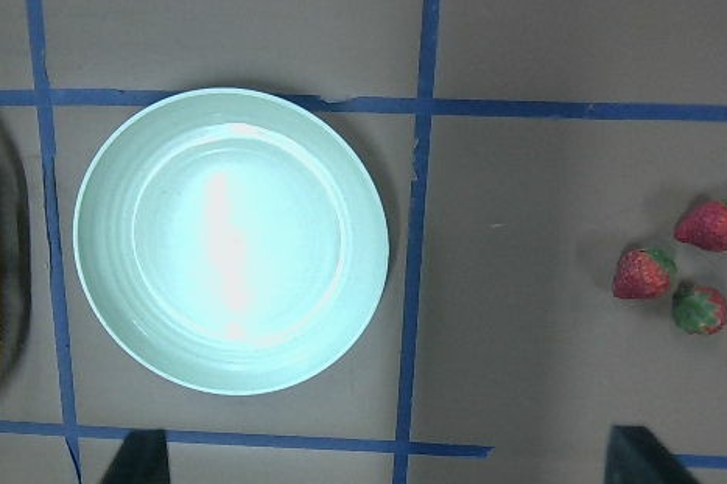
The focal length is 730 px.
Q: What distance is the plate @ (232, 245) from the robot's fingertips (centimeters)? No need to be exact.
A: 32
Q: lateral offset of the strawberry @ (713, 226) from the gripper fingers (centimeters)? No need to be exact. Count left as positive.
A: -21
